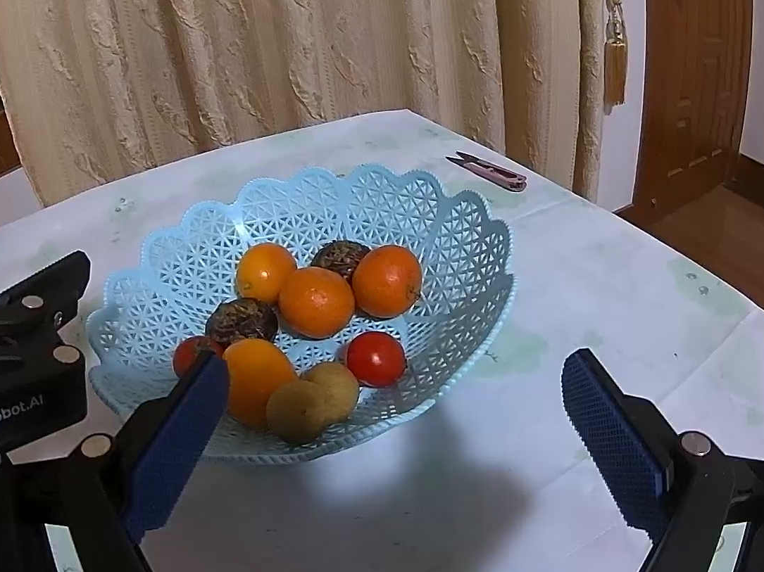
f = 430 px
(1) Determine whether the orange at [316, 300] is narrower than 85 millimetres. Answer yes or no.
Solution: yes
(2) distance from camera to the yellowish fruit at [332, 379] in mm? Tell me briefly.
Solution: Roughly 174 millimetres.
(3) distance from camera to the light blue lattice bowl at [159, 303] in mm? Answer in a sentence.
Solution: That's 226 millimetres.
